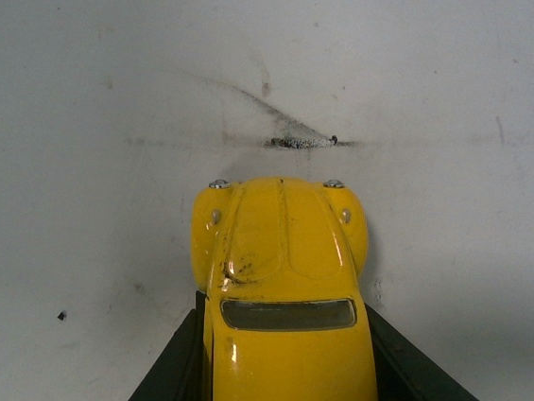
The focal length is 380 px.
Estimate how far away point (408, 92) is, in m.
0.13
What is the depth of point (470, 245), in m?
0.12
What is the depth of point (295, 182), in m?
0.10
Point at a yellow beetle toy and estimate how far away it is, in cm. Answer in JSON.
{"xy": [284, 313], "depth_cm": 8.3}
